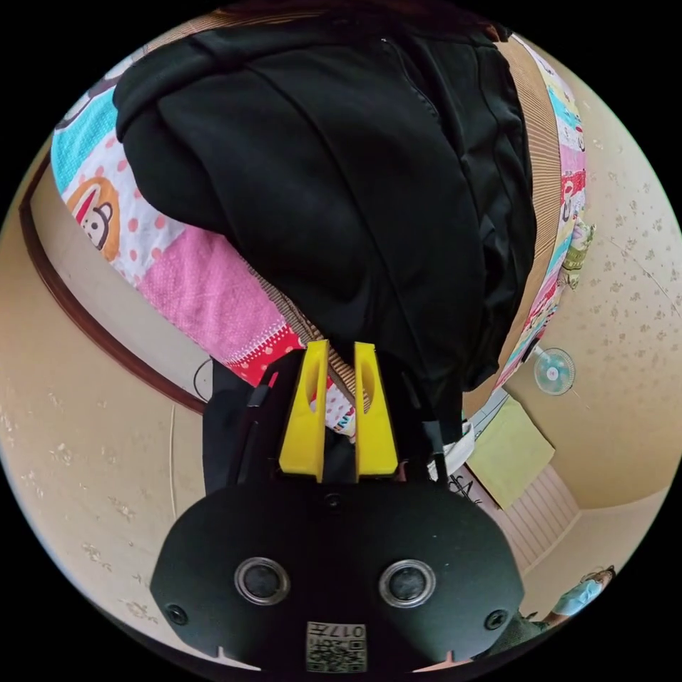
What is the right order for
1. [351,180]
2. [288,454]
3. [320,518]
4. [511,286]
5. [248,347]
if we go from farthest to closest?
[511,286]
[248,347]
[351,180]
[288,454]
[320,518]

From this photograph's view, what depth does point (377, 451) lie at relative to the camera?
0.215 ft

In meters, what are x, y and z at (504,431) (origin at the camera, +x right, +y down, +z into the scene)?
(1.577, 0.852, 1.426)

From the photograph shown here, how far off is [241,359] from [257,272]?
87mm

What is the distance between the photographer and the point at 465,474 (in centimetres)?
154.5

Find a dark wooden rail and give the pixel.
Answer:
(98, 334)

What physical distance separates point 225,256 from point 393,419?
145mm

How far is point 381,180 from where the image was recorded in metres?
0.120

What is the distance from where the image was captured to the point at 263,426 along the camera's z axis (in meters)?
0.073

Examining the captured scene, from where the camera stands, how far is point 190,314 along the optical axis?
5.36 inches

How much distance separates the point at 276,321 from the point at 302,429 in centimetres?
11.8

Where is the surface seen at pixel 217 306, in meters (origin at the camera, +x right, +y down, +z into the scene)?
(-0.097, -0.028, 0.141)

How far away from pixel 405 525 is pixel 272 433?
0.056 metres

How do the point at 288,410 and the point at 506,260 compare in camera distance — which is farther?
the point at 506,260

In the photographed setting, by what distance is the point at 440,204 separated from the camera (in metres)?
0.144

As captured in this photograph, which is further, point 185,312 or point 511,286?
point 511,286

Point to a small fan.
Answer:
(553, 371)

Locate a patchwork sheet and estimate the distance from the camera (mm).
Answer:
(205,297), 132 mm

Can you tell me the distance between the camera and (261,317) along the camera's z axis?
16.2 centimetres

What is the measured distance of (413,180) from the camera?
125 mm
